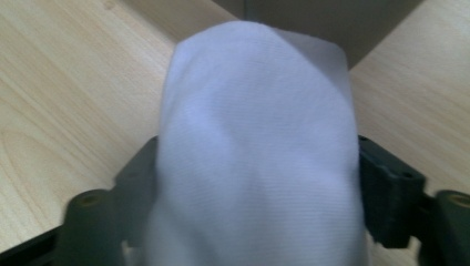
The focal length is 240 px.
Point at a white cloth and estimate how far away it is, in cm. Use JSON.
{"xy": [258, 205], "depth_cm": 7.6}
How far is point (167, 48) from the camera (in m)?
0.12
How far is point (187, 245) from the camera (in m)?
0.08
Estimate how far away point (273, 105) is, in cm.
8.2
